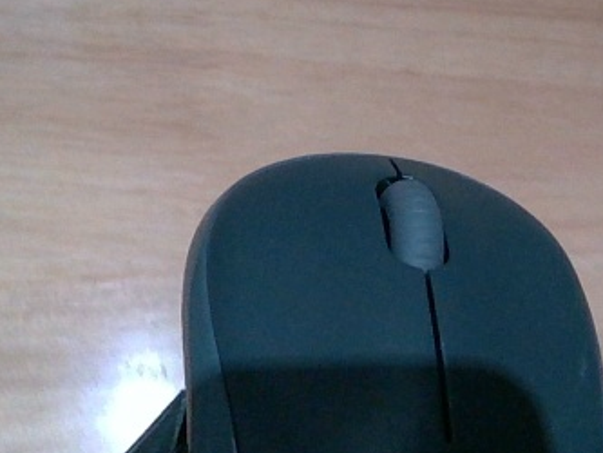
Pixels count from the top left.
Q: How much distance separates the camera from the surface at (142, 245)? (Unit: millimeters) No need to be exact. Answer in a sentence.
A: The surface at (142, 245) sits about 138 millimetres away.
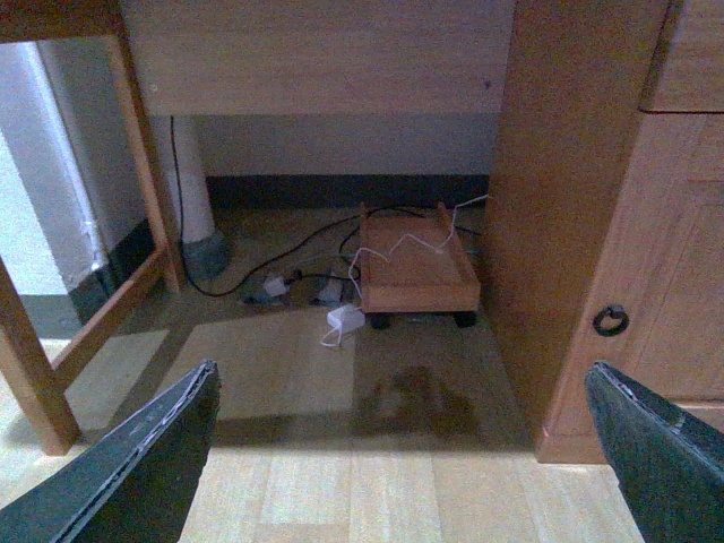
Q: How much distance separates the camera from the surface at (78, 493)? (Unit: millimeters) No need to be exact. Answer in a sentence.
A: The surface at (78, 493) sits about 63 millimetres away.
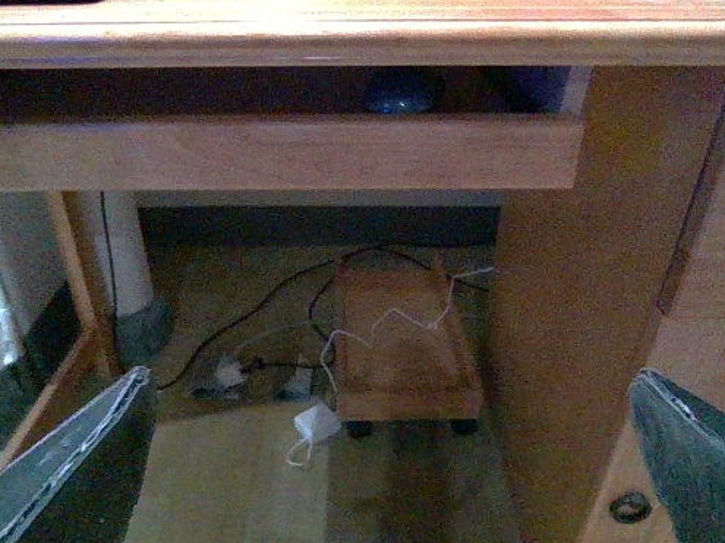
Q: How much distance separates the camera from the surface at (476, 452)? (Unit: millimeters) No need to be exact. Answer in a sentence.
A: The surface at (476, 452) sits about 1000 millimetres away.
